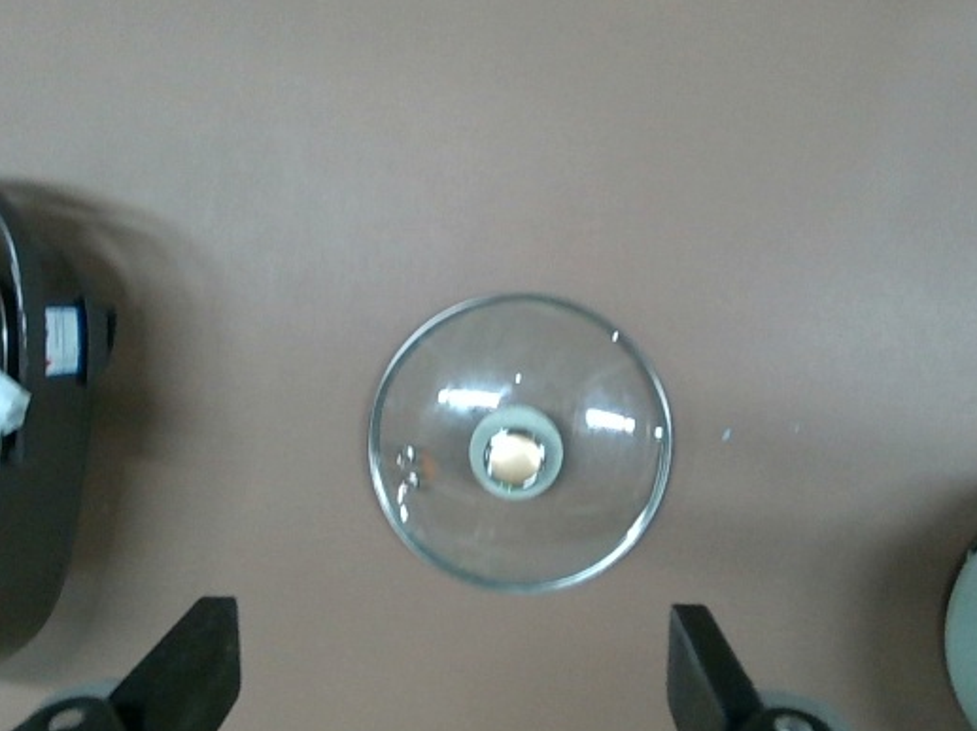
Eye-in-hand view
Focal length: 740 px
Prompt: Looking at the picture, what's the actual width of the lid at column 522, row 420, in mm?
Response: 240mm

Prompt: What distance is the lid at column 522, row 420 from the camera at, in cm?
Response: 54cm

